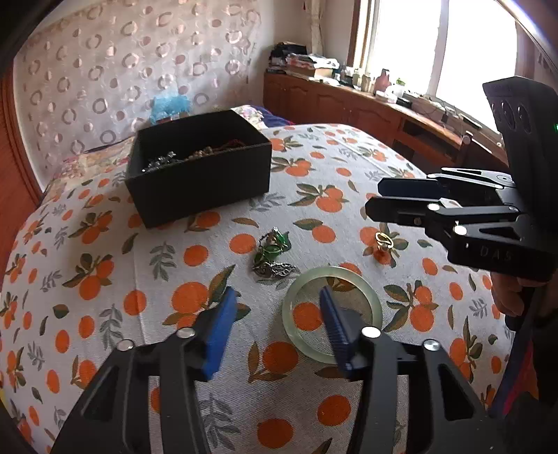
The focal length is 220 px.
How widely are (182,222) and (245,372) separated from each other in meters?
0.135

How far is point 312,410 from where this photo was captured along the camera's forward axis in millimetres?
93

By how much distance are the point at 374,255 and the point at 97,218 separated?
11.27 inches

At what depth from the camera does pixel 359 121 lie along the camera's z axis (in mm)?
1201

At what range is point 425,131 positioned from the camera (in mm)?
946

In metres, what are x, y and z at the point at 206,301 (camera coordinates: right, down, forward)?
(-0.048, 0.043, 0.135)

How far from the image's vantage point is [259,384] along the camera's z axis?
0.103 metres

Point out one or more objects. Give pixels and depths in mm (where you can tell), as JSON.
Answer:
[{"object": "black box", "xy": [199, 184], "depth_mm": 166}, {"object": "green pendant", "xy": [272, 251], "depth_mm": 159}, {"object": "pale green jade bangle", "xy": [375, 297]}]

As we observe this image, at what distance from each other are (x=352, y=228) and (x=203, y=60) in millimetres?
2070

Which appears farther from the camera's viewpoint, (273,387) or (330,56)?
(330,56)

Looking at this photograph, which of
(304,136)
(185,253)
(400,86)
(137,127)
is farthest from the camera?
(137,127)

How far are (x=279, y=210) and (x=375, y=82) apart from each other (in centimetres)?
161.3

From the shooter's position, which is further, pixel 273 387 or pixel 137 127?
pixel 137 127

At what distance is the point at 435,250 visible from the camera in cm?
18.4

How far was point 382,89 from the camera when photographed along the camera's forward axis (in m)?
1.102

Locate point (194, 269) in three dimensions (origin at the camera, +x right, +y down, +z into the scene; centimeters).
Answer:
(-6.2, 2.4, 15.0)

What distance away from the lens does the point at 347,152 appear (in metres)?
0.302

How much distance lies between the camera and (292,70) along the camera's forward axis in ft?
4.766
